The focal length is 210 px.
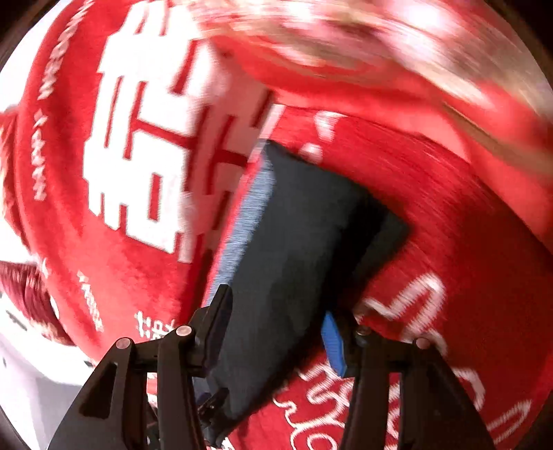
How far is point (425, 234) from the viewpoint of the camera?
0.093 m

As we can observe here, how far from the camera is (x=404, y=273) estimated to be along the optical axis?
0.327ft

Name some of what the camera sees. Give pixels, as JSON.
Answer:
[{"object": "pants", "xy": [298, 242]}]

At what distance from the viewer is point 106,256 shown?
1.034 feet

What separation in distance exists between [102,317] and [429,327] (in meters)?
0.702

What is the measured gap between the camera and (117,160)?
0.753 ft

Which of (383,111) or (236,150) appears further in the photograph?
(236,150)

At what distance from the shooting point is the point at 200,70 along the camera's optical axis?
0.185m

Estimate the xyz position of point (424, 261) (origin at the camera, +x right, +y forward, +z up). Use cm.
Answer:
(8.0, 9.1, -1.4)

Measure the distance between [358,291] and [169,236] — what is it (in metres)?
0.276

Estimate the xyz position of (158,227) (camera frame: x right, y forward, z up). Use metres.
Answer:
(-0.169, 0.287, 0.013)

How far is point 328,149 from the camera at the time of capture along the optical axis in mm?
158

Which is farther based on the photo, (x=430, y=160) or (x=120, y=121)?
(x=120, y=121)

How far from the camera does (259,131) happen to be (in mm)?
277

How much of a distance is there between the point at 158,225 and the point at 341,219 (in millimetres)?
271

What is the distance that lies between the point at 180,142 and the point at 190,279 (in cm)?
22.7

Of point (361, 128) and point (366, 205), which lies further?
point (361, 128)

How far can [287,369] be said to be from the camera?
0.136 m
